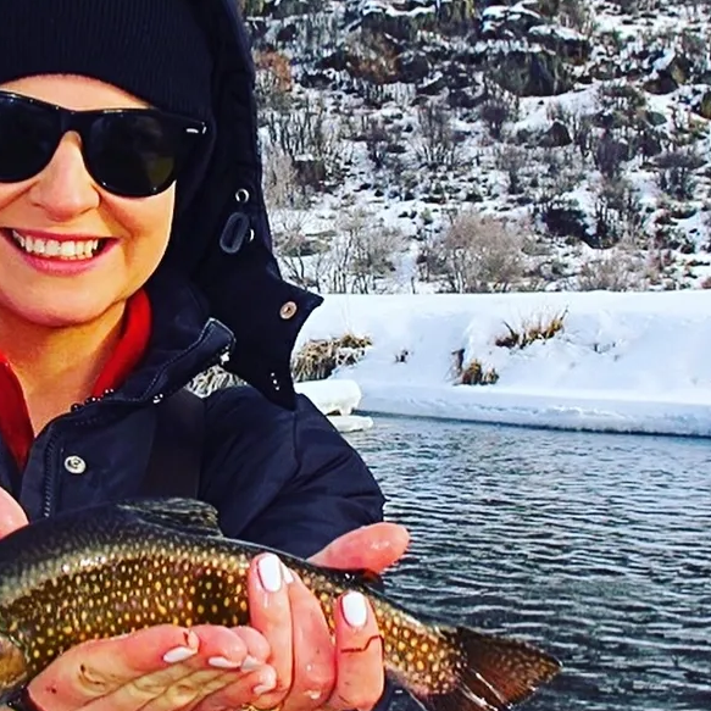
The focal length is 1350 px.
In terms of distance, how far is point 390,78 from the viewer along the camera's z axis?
1819 inches

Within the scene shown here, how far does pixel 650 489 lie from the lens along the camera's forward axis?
13086 millimetres

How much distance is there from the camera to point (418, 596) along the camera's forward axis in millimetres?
8698

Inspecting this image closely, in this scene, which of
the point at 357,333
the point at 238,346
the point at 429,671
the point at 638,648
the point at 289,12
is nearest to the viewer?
the point at 429,671

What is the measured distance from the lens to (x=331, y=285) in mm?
32468

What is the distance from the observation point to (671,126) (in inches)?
1684

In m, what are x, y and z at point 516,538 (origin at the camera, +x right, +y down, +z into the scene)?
(1.25, 1.43, 10.67)

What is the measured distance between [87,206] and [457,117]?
4263 centimetres

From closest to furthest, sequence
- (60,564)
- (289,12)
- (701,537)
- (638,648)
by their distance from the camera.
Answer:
(60,564)
(638,648)
(701,537)
(289,12)

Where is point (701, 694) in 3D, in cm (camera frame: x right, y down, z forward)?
(180, 176, 717)

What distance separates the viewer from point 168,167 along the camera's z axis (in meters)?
2.53

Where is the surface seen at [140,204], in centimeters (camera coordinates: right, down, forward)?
(-40, -28, 249)

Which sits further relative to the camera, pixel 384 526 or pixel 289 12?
pixel 289 12

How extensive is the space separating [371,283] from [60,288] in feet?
102

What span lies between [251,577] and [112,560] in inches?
8.3

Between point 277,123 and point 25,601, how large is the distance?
4270cm

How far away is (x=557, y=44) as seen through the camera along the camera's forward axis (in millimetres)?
45447

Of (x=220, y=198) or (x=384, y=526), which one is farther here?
(x=220, y=198)

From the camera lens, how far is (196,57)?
2.70 metres

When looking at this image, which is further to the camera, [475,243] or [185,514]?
[475,243]

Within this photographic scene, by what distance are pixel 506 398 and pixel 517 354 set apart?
2.09 metres

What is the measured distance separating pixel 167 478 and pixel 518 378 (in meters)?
18.5

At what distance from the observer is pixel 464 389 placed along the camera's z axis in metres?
20.1
